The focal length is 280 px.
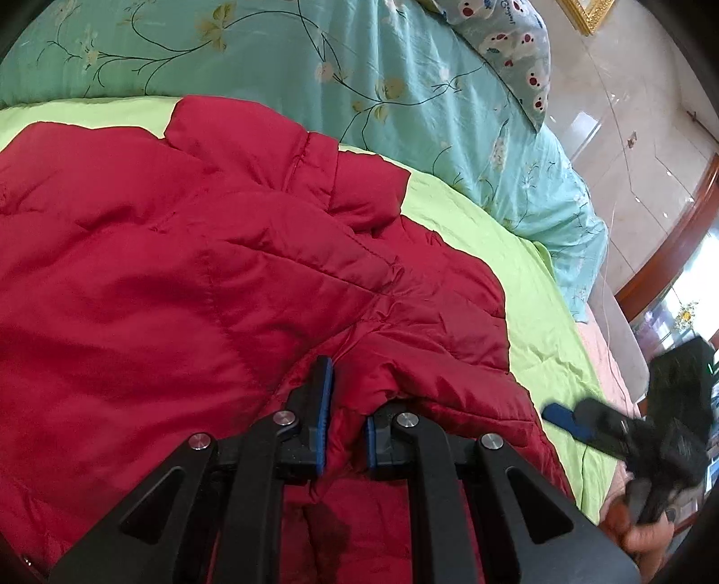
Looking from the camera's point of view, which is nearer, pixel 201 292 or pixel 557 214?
pixel 201 292

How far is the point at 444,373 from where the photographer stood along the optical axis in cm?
9.6

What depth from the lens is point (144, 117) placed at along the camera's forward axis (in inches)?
8.26

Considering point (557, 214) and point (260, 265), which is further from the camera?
point (557, 214)

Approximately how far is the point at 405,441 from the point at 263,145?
237mm

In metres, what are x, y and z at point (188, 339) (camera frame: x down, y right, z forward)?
(0.021, -0.072, 0.108)

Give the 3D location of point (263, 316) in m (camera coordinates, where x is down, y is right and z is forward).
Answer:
(0.011, -0.041, 0.128)

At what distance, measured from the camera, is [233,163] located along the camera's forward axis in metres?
0.18

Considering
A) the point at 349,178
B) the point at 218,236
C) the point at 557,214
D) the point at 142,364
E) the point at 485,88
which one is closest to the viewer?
the point at 142,364

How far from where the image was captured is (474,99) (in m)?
0.35

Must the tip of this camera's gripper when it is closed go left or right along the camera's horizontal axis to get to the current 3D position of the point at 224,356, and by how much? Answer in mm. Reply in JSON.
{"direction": "left", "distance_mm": 57}

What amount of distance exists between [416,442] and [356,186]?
218 mm

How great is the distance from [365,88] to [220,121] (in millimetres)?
198

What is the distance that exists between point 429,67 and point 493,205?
0.34 m

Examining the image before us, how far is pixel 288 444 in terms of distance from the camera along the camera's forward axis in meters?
0.07

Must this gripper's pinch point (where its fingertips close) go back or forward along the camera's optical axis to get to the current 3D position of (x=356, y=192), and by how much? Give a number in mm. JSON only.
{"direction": "forward", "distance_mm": 105}

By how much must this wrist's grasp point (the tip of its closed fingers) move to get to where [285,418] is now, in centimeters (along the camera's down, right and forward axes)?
(0.3, -1.9, -5.5)

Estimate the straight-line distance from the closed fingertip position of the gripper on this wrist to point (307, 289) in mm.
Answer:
42

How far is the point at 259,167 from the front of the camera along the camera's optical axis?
0.20 metres

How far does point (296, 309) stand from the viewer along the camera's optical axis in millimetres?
133

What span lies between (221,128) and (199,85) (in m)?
0.19

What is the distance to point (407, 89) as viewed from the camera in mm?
286

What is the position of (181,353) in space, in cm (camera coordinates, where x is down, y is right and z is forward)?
(2.6, -7.3, 10.3)

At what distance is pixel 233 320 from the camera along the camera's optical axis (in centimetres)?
12.3

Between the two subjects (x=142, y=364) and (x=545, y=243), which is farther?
(x=545, y=243)

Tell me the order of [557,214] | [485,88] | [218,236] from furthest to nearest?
[557,214]
[485,88]
[218,236]

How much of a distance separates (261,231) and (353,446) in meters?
0.11
